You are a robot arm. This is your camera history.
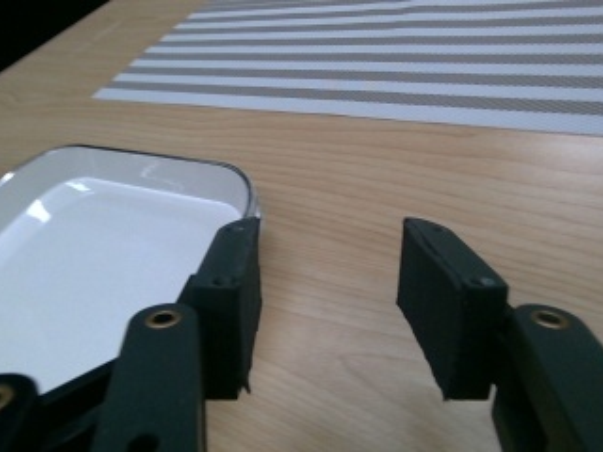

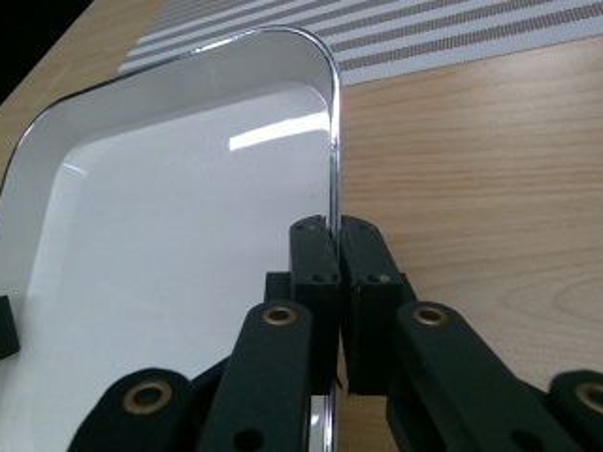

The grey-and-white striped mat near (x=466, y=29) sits 22.9 cm from the camera.
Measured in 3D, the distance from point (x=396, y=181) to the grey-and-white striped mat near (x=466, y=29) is 11.3 cm.
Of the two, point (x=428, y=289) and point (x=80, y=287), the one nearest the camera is point (x=428, y=289).
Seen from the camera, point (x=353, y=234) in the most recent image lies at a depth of 9.4 cm.
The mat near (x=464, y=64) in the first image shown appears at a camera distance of 24.3 cm.
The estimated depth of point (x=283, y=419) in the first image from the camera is 13.4 cm.
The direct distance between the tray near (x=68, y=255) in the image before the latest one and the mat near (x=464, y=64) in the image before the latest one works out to 24.2 cm.
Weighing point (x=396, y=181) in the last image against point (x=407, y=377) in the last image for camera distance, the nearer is point (x=407, y=377) in the last image.
